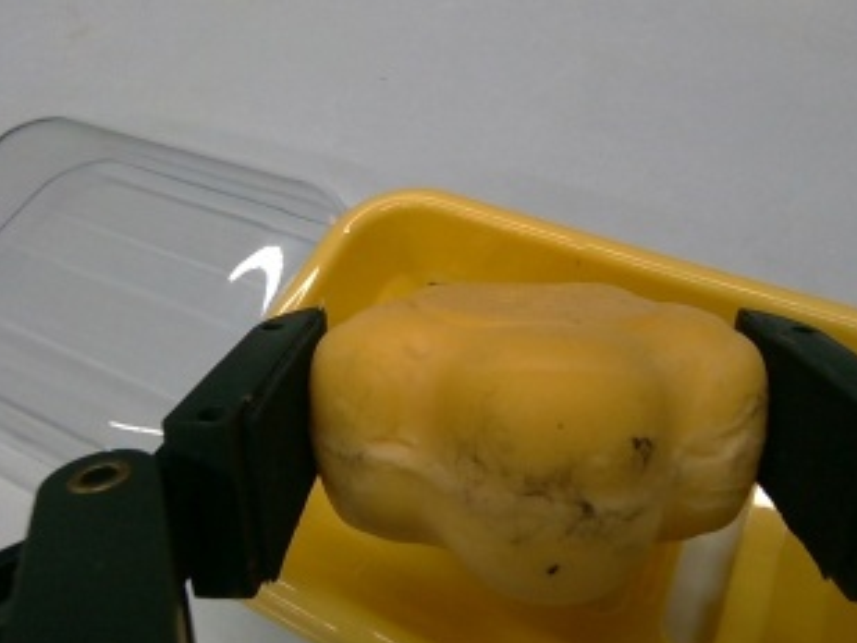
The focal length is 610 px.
In real life, the lumpy yellow soap bar is about 0.059 meters long.
The Euclidean distance from the lumpy yellow soap bar at column 539, row 411 to the yellow plastic dish at column 384, row 580 measures 0.073 meters.
The width across the lumpy yellow soap bar works out to 0.041 meters.
Between the lumpy yellow soap bar and the yellow plastic dish, the one that lies farther from the camera is the yellow plastic dish.
